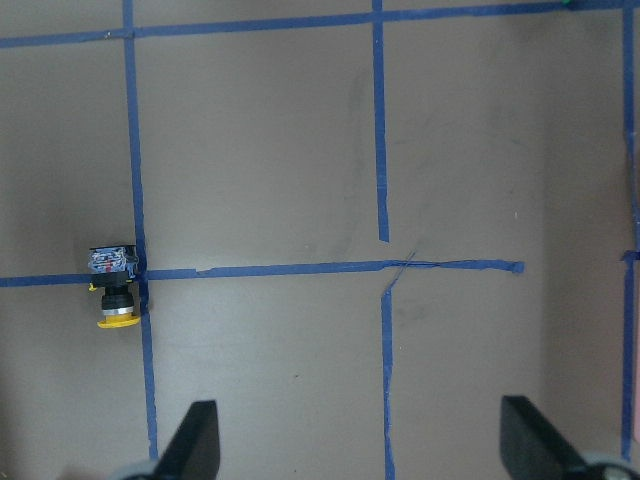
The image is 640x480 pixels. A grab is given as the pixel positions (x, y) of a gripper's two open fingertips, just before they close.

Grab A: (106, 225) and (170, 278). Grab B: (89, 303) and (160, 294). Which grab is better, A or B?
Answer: B

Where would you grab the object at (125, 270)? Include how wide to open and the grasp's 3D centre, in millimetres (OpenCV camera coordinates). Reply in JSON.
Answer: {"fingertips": [[113, 240], [135, 326]], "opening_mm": 88, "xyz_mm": [-194, 41, 458]}

